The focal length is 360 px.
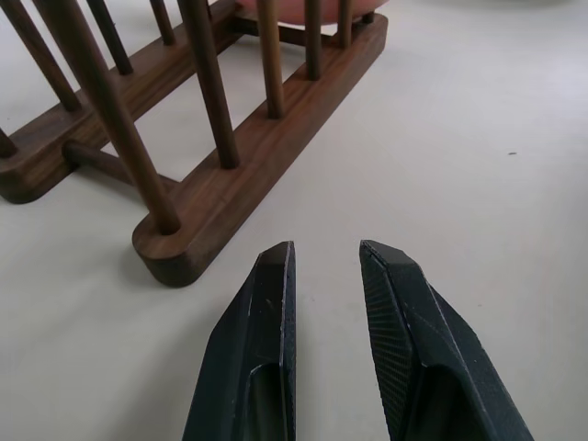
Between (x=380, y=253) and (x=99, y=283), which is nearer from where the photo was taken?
(x=380, y=253)

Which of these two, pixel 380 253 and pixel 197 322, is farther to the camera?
pixel 197 322

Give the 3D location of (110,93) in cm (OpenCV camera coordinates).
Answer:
(-5.1, -3.6, 10.1)

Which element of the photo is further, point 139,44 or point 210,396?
point 139,44

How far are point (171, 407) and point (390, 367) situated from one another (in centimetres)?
7.5

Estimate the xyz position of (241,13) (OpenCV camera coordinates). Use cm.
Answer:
(-3.8, -15.0, 25.7)

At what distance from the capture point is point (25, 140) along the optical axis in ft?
0.58

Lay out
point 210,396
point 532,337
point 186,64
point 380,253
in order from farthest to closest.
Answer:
point 186,64 → point 532,337 → point 380,253 → point 210,396

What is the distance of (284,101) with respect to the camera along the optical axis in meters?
0.17

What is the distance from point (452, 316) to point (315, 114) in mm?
143

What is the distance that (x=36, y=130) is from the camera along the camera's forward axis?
0.18 m

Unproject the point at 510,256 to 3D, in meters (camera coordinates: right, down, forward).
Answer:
(0.086, 0.014, 0.142)

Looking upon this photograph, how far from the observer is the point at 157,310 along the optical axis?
0.441 ft

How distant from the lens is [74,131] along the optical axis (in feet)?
0.60

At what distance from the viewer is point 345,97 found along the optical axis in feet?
0.72

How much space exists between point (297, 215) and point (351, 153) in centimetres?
5.0

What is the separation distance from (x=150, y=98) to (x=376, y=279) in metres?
0.20

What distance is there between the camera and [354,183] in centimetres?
17.4

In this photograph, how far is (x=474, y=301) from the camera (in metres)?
0.13

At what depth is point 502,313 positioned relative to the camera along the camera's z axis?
0.416ft

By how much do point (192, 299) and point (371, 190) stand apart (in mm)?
93

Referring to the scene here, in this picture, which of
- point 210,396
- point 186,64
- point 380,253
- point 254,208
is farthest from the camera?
point 186,64

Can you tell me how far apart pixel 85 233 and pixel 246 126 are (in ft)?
0.29
